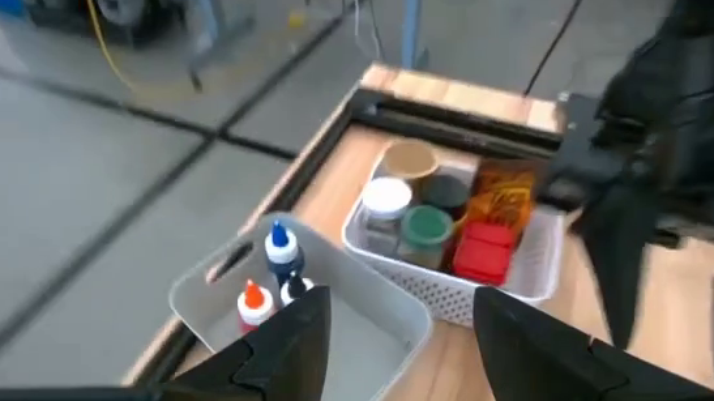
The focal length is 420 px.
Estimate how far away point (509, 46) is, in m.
2.473
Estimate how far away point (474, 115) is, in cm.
62.5
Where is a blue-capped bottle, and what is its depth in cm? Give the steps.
Location: (286, 256)
Edge pixels: (267, 259), (298, 245)
Apparent size = sqrt((298 - 267)^2 + (259 - 245)^2) = 34 px
True size ≈ 2.9 cm
Depth = focal length * true size / apparent size = 420 * 2.9 / 34 = 35.8 cm
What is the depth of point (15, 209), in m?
1.678
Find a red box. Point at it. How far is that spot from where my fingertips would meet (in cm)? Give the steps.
Where the fingertips would meet: at (405, 308), depth ≈ 11.0 cm
Red box: at (486, 243), depth ≈ 38.5 cm
Forward = object depth - fingertip depth = 38.5 - 11.0 = 27.5 cm
Right of the fingertips ≈ 9.9 cm
Down from the fingertips ≈ -1.1 cm
Total distance = sqrt(forward^2 + right^2 + down^2) = sqrt(27.5^2 + 9.9^2 + (-1.1)^2) = 29.2 cm
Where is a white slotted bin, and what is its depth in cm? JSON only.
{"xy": [439, 289], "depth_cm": 38.3}
